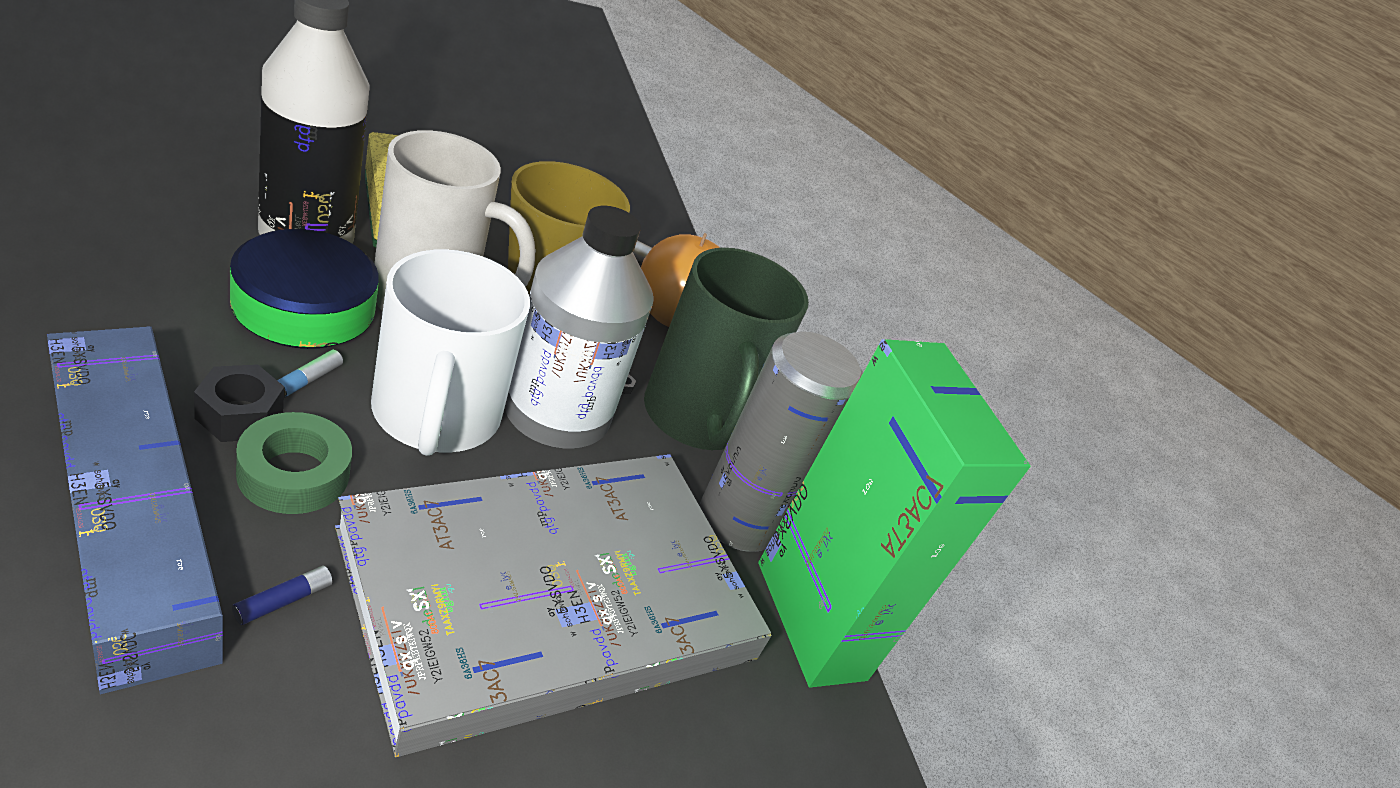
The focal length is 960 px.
Q1. Find the distance between the bottle at (x=312, y=125) and the camera.
A1. 587 millimeters

Q2. how far away is the mug at (x=445, y=353) from the bottle at (x=312, y=125)
A2. 195 millimeters

Q3. Looking at this photo, what's the depth of the book at (x=538, y=595)?
A3. 475 millimeters

